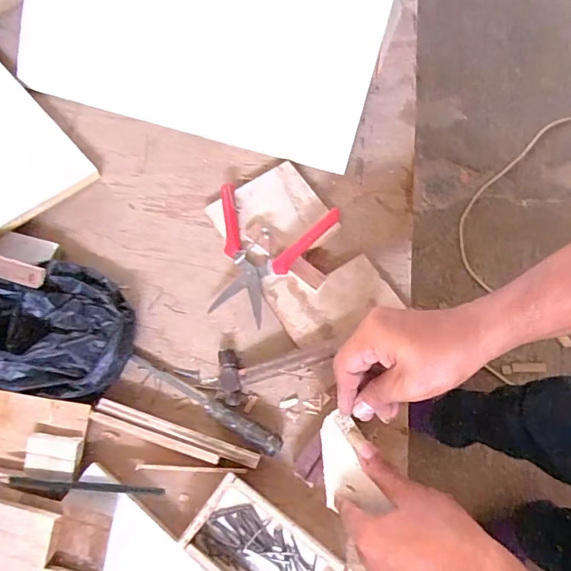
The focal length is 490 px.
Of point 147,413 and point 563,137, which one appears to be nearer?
point 147,413

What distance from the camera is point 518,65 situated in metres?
1.47

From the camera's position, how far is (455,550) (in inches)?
13.72

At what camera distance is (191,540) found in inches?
18.11

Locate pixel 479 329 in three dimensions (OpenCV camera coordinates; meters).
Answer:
(0.150, 0.034, 0.375)

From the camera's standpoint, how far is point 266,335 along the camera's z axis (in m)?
0.56

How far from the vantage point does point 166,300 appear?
1.904ft

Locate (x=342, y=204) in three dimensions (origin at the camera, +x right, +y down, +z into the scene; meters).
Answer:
(0.071, -0.102, 0.613)

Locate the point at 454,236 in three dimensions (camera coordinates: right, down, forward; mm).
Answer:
(475, -136, 1368)

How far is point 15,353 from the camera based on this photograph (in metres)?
0.52

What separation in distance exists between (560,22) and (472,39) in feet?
0.96

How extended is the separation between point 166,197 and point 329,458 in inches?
15.01

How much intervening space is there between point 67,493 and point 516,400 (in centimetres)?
54.5

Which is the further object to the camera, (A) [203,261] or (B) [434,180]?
(B) [434,180]

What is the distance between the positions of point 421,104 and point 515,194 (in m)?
0.37

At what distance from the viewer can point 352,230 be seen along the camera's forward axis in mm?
599

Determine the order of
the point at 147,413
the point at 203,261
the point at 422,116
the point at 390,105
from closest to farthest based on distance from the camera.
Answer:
1. the point at 147,413
2. the point at 203,261
3. the point at 390,105
4. the point at 422,116

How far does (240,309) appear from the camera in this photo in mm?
574

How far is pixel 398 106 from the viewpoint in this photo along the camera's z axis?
664mm

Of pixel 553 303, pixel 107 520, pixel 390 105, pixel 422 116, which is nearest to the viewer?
pixel 553 303

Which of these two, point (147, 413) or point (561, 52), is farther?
point (561, 52)

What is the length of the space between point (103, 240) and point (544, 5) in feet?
5.36

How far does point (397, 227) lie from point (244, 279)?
0.20m
